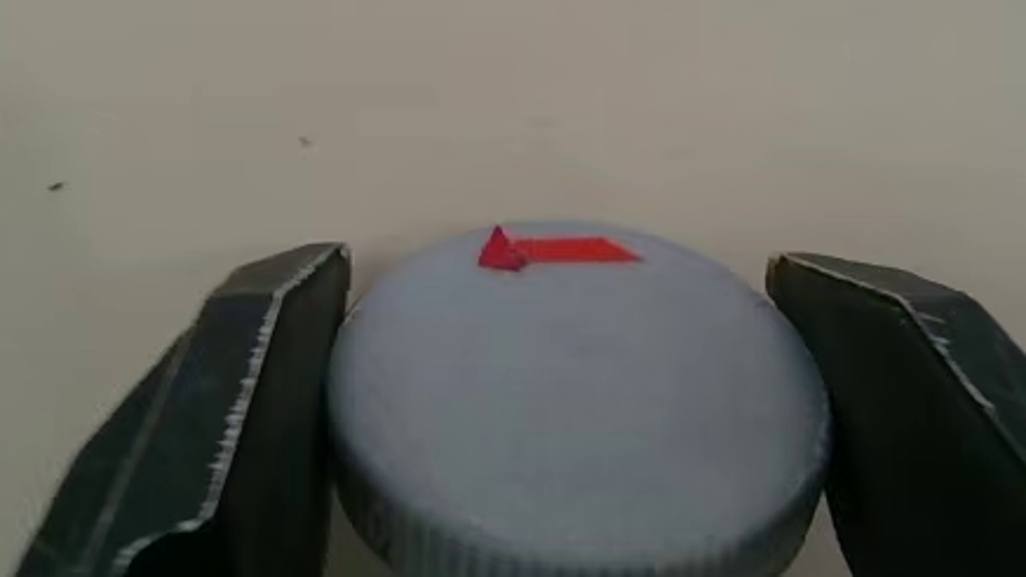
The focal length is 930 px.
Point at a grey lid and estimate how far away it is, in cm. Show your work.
Pixel: (581, 449)
Edges: (334, 430), (827, 430)
Apparent size = 827 - 334 = 493 px
True size ≈ 4.3 cm
Distance = focal length · true size / apparent size = 930 · 4.3 / 493 = 8.1 cm
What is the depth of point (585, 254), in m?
0.098
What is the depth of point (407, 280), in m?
0.094
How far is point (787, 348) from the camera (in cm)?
8.8
